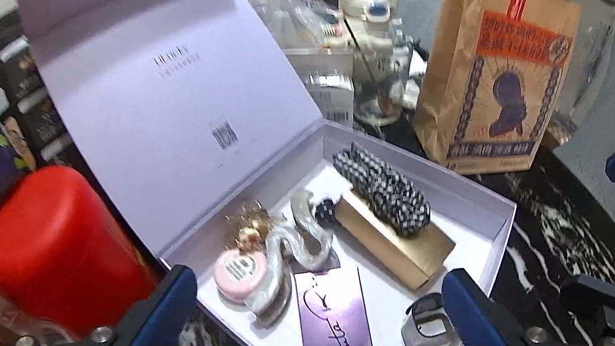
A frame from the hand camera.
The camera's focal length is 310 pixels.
1. Ignore everything else; how wide is the black-and-white checked fabric scrunchie (cm)?
Around 3.3 centimeters, I'd say.
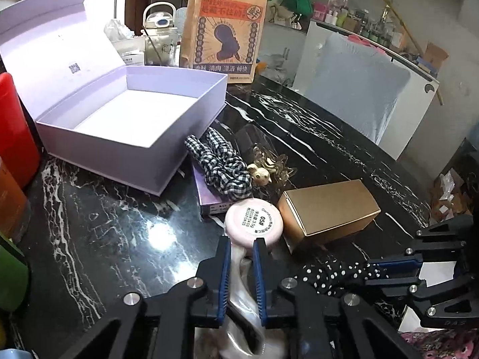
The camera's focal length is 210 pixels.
2. Ignore everything else; how wide is the checked scrunchie near 224,169 (cm)?
Around 3.4 centimeters, I'd say.
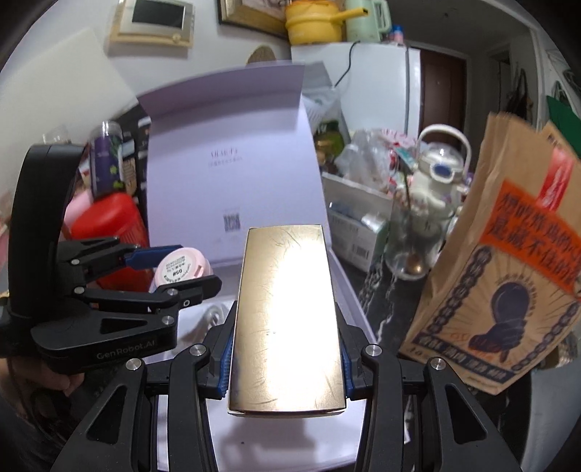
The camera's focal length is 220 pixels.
3. Ignore everything else; how wide is the gold box (cm)?
Around 4.4 centimeters, I'd say.
